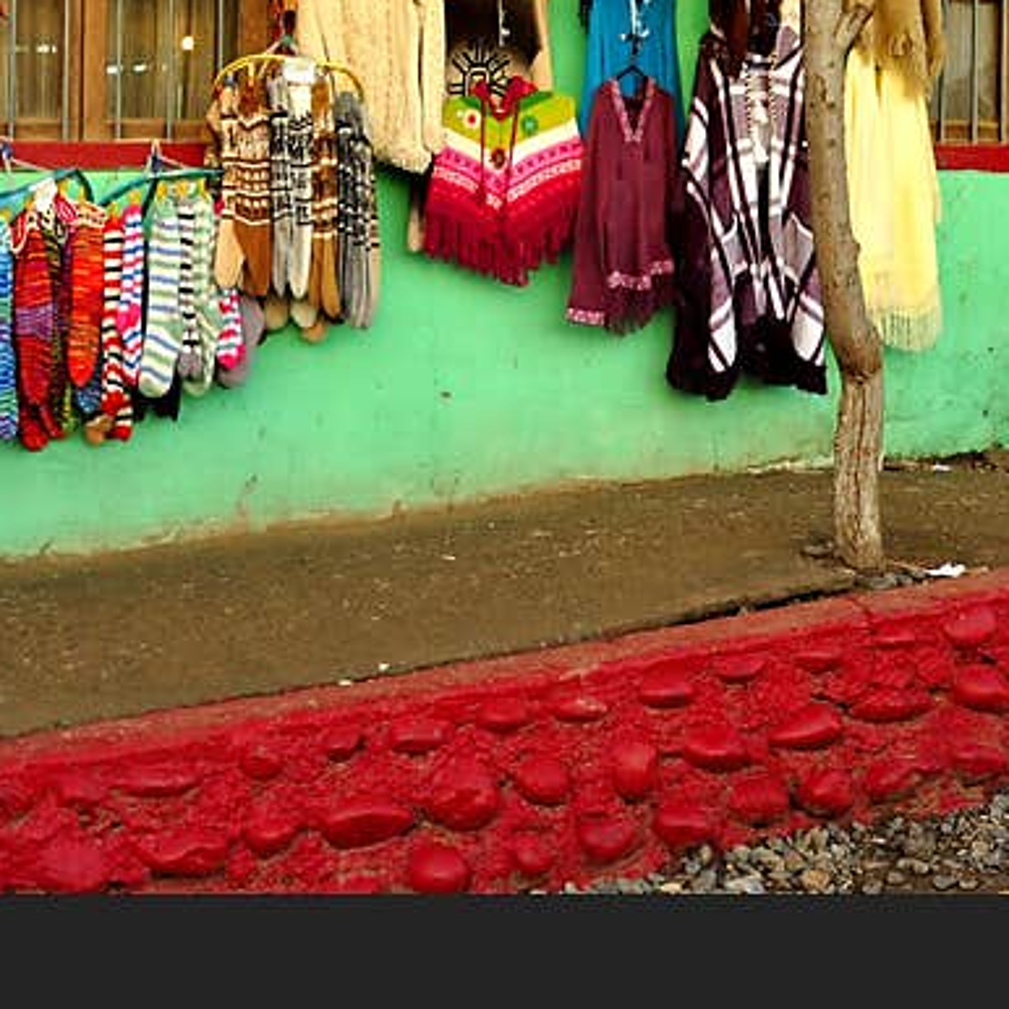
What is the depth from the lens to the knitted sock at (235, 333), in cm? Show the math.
Edge pixels: (237, 289), (233, 387)
Actual size across the view ≈ 31.5 cm
Size in pixels = √((237 - 233)² + (387 - 289)²) = 98 px
Focal length ≈ 1940 px
Depth = focal length · actual size / size in pixels = 1940 · 31.5 / 98 = 623.6 cm
